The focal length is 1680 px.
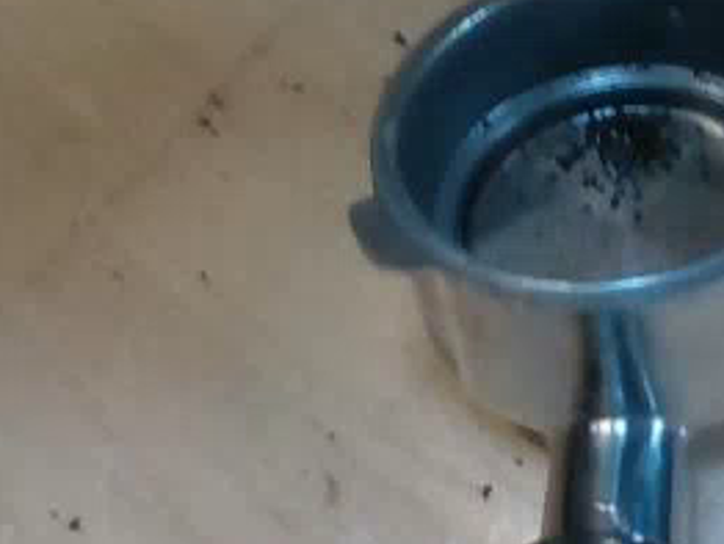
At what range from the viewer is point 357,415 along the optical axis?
0.233 metres

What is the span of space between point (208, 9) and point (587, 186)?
0.088 m

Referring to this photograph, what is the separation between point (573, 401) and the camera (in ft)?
0.665

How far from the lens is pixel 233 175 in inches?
10.40

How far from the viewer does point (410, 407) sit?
0.764 feet

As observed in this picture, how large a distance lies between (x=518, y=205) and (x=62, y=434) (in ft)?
0.232

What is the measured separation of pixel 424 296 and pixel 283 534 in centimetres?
4.0

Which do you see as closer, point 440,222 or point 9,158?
point 440,222

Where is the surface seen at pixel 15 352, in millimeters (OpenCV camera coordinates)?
(-49, 12, 250)

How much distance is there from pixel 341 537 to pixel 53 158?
0.085 m

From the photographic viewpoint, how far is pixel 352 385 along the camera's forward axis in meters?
0.237

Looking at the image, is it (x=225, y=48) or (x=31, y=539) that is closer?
(x=31, y=539)

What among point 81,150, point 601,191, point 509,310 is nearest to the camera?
point 509,310

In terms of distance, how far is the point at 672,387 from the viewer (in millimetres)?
200

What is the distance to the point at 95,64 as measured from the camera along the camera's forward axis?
28.4 cm

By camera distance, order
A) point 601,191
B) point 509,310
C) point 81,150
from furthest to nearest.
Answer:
point 81,150 > point 601,191 > point 509,310

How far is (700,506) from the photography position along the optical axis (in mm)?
216

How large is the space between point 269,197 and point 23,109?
46 millimetres

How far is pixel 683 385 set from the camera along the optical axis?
0.201m

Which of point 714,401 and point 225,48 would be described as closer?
point 714,401

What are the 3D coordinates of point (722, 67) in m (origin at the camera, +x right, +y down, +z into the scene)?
(0.048, -0.027, 0.223)

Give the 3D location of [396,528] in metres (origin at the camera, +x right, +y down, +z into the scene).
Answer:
(0.004, 0.034, 0.221)

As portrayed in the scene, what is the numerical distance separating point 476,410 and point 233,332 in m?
0.038
